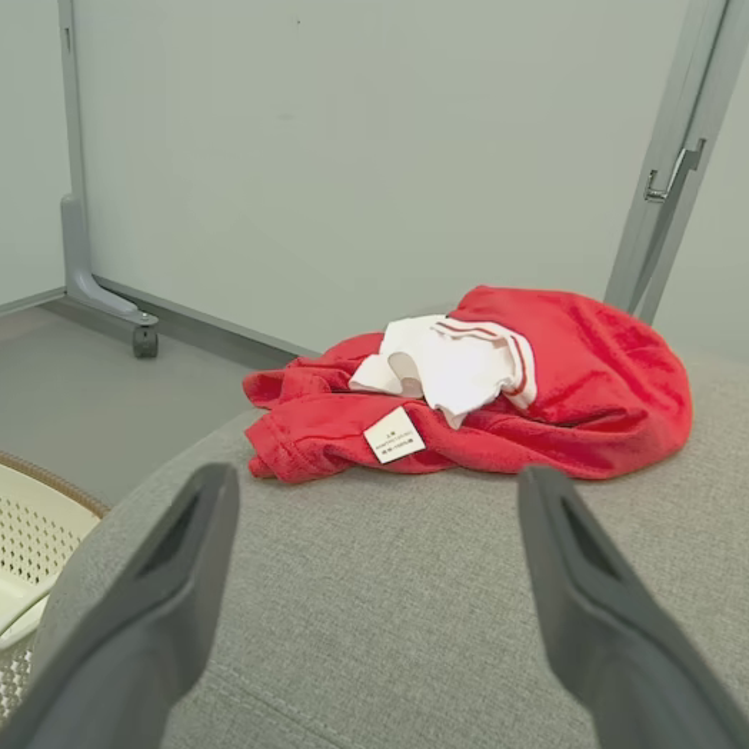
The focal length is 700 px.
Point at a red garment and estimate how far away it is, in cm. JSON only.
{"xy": [571, 402], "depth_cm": 37.2}
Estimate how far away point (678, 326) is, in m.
0.826
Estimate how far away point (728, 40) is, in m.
0.682
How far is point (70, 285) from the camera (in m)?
1.234
